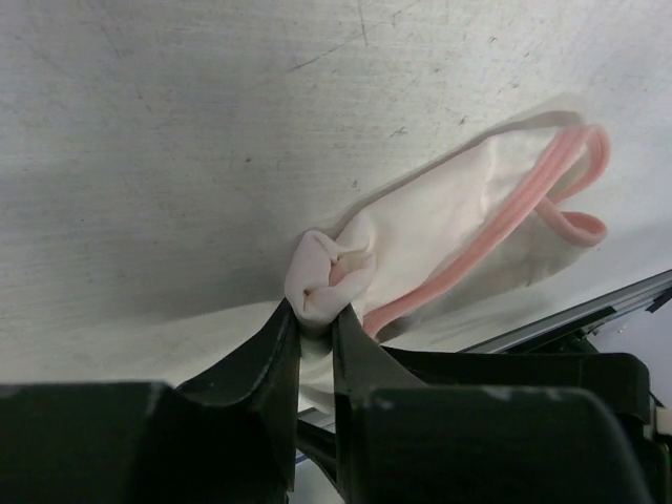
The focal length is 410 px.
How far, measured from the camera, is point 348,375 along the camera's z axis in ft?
0.26

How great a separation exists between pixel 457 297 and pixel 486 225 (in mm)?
73

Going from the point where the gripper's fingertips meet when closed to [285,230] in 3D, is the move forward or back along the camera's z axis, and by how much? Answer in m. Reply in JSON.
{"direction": "back", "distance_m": 0.021}

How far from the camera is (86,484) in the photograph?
0.096 feet

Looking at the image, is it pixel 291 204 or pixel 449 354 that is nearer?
pixel 291 204

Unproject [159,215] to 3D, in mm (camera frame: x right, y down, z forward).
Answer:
(-44, -10, 103)

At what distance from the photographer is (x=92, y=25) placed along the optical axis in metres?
0.07

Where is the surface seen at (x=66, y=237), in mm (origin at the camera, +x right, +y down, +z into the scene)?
(-62, -4, 95)

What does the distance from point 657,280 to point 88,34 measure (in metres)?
0.65

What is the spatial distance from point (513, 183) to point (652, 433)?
9.8cm

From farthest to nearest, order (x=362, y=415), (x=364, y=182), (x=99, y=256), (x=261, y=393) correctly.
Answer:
(x=364, y=182) > (x=99, y=256) > (x=261, y=393) > (x=362, y=415)

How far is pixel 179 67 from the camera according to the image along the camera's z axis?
0.08 m

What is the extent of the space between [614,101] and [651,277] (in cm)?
43.9

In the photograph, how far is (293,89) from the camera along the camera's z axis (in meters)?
0.10

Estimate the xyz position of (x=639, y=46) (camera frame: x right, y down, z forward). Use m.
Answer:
(0.109, -0.075, 0.146)

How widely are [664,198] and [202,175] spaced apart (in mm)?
323

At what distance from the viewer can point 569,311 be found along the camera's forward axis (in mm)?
423

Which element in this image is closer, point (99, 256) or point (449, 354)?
point (99, 256)

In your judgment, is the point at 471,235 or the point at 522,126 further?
the point at 471,235

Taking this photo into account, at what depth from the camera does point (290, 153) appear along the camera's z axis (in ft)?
0.35

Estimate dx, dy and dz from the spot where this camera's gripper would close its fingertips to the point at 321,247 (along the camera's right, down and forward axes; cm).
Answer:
(0.1, -2.0, -1.4)

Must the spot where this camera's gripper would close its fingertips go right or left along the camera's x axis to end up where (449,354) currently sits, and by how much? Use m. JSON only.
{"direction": "right", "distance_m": 0.052}

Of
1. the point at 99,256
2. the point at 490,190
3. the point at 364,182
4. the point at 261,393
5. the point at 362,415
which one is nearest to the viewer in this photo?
the point at 362,415

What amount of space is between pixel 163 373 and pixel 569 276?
295 millimetres

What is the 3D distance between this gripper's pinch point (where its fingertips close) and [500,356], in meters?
0.08

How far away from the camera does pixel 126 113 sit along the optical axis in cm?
8.2

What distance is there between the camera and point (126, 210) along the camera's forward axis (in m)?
0.10
